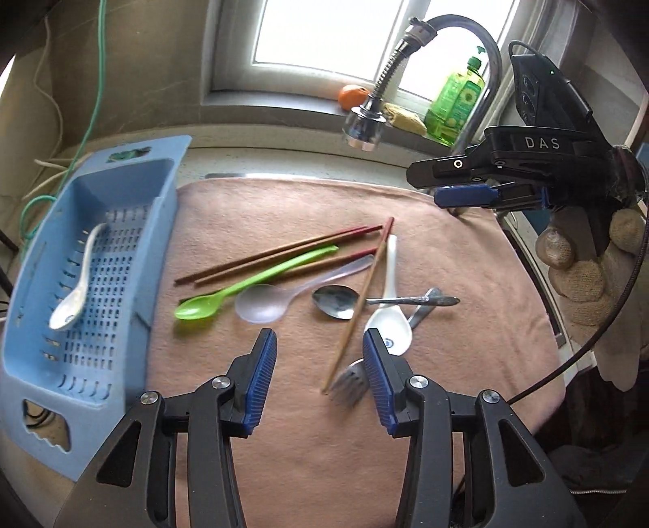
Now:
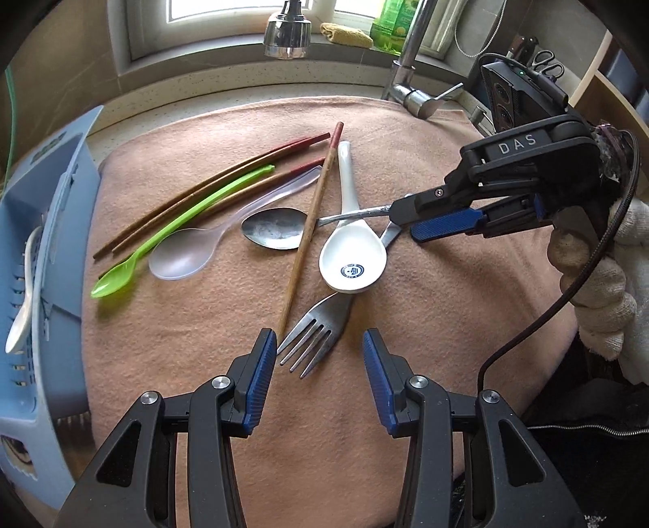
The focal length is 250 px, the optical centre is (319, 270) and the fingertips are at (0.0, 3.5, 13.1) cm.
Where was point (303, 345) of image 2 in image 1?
[344, 389]
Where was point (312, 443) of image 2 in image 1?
[336, 458]
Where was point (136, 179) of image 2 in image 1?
[219, 223]
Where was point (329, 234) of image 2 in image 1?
[372, 312]
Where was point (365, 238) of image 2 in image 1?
[397, 321]
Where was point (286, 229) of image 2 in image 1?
[343, 303]
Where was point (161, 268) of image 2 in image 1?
[243, 311]
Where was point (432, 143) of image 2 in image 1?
[460, 241]
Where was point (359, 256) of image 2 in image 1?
[391, 333]
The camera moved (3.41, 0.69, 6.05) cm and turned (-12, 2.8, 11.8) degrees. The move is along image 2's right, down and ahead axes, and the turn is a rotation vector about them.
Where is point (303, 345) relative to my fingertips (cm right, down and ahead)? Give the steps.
Match in image 1: (344, 389)
Lens distortion: too large to triangulate
Depth: about 14.0 cm
Right of the camera: about -0.9 cm
Down from the camera: about 4.4 cm
From the fingertips = (right, down, depth) - fingertips = (-0.9, 4.4, 14.0) - (0.0, 3.5, 13.1) = (-0.9, 0.9, 0.9) cm
Between the fingers? maybe
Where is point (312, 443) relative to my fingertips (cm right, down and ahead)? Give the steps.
Match in image 1: (336, 458)
Lens distortion: too large to triangulate
Depth: about 11.6 cm
Right of the camera: about -0.4 cm
Down from the camera: about 9.7 cm
From the fingertips = (right, down, depth) - fingertips = (-0.4, 9.7, 11.6) - (0.0, 3.5, 13.1) = (-0.4, 6.2, -1.5) cm
Between the fingers? no
